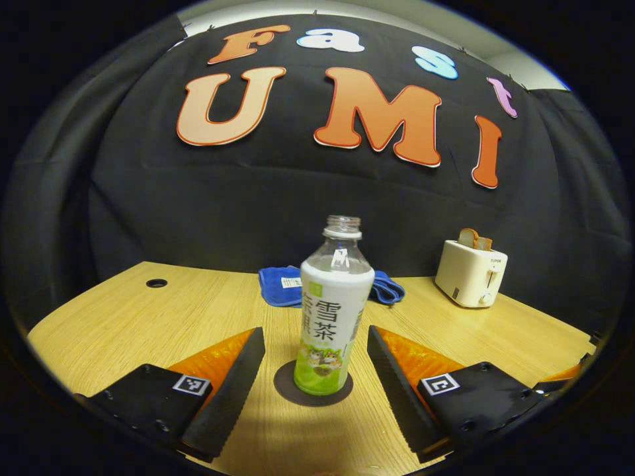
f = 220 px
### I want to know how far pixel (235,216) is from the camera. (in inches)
About 17.4in from the camera.

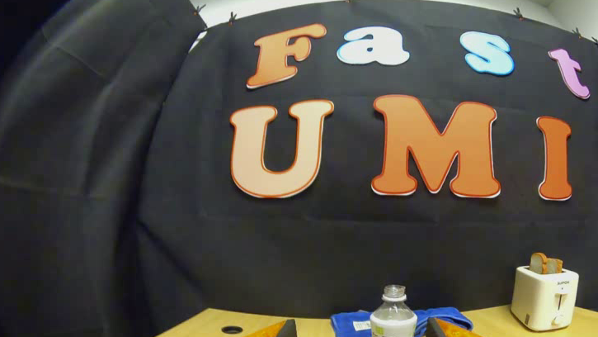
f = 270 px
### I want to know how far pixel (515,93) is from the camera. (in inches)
About 18.9in from the camera.

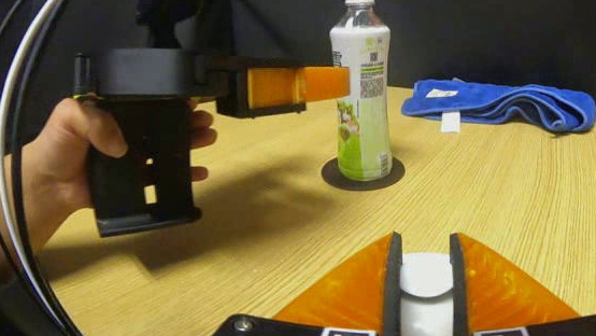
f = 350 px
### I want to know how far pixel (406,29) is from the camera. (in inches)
About 24.4in from the camera.

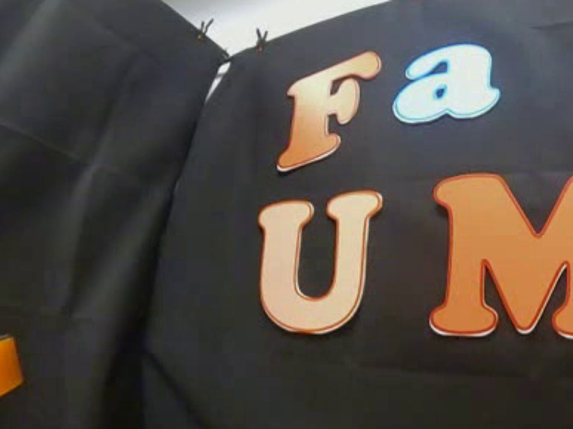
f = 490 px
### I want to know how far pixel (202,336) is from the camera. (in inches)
About 41.6in from the camera.

